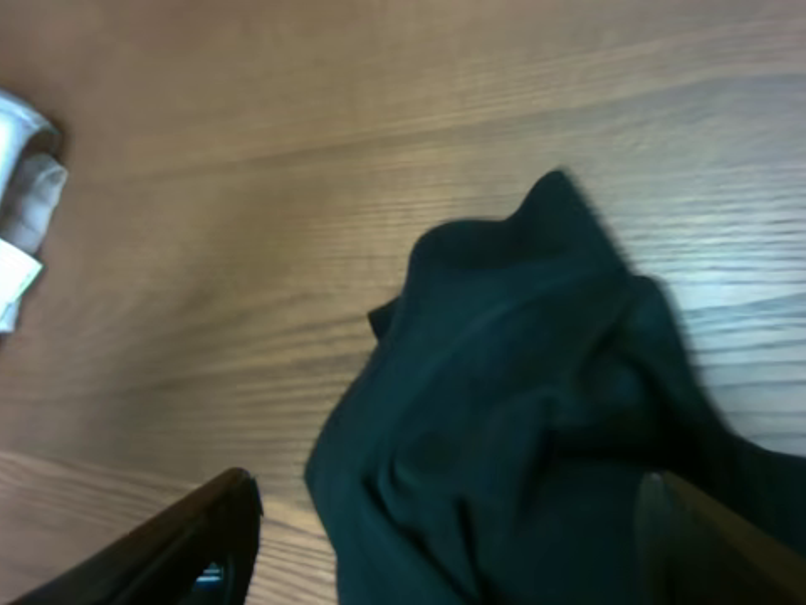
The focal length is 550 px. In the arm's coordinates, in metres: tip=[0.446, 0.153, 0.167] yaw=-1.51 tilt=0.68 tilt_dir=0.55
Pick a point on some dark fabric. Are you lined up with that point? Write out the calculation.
Dark fabric: pixel (524, 400)
Going straight down, the gripper lands at: (579, 433)
Gap right in the picture ≈ -0.024 m
Gap up in the picture ≈ 0.014 m
Picture right, in the arm's axes = (cos(yaw), sin(yaw)) = (cos(-1.51), sin(-1.51)) = (0.061, -0.998)
Picture up, in the arm's axes = (-sin(yaw), cos(yaw)) = (0.998, 0.061)
Move = gap right · picture right + gap up · picture up = -0.024 · (0.061, -0.998) + 0.014 · (0.998, 0.061) = (0.013, 0.025) m
Goal = tip + move = (0.446, 0.153) + (0.013, 0.025) = (0.459, 0.178) m
Length of the move = √(0.013² + 0.025²) = 0.028 m
Lined up (within 0.02 m)? 0.028 ≥ 0.02, so no
